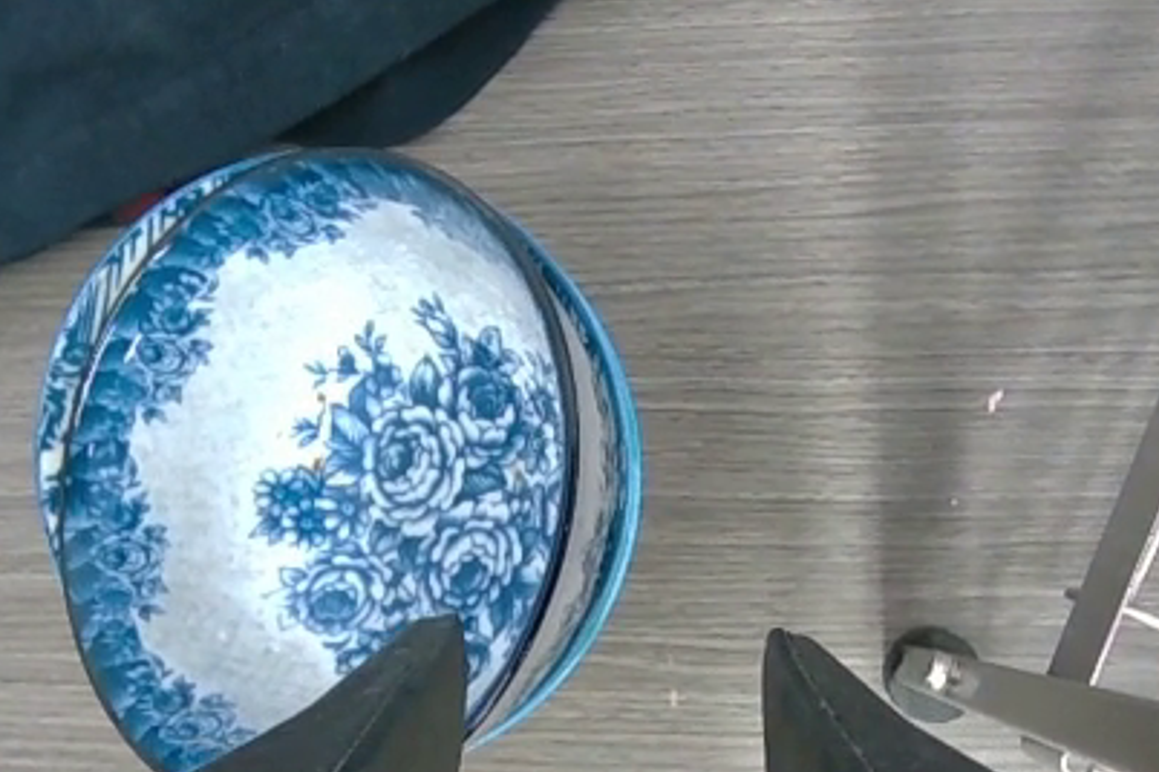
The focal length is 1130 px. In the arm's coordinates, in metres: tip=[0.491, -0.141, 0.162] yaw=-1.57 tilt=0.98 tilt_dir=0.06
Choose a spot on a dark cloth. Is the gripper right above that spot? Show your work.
Dark cloth: pixel (102, 10)
Where the gripper would land: (657, 640)
Error right in the picture ≈ -0.135 m
Error up in the picture ≈ 0.152 m
Picture right, in the arm's axes = (cos(yaw), sin(yaw)) = (cos(-1.57), sin(-1.57)) = (0.001, -1.000)
Picture up, in the arm's axes = (-sin(yaw), cos(yaw)) = (1.000, 0.001)
Move = error right × picture right + error up × picture up = -0.135 × (0.001, -1.000) + 0.152 × (1.000, 0.001) = (0.152, 0.135) m
Goal = tip + move = (0.491, -0.141) + (0.152, 0.135) = (0.643, -0.006) m
Distance to move = √(0.152² + 0.135²) = 0.203 m
Lined up (within 0.02 m)? 0.203 ≥ 0.02, so no
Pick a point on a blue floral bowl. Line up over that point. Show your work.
Blue floral bowl: pixel (353, 422)
Where the gripper would land: (657, 640)
Error right in the picture ≈ -0.061 m
Error up in the picture ≈ 0.045 m
Picture right, in the arm's axes = (cos(yaw), sin(yaw)) = (cos(-1.57), sin(-1.57)) = (0.001, -1.000)
Picture up, in the arm's axes = (-sin(yaw), cos(yaw)) = (1.000, 0.001)
Move = error right × picture right + error up × picture up = -0.061 × (0.001, -1.000) + 0.045 × (1.000, 0.001) = (0.045, 0.061) m
Goal = tip + move = (0.491, -0.141) + (0.045, 0.061) = (0.536, -0.080) m
Distance to move = √(0.045² + 0.061²) = 0.076 m
Lined up before moving (within 0.02 m)? 0.076 ≥ 0.02, so no
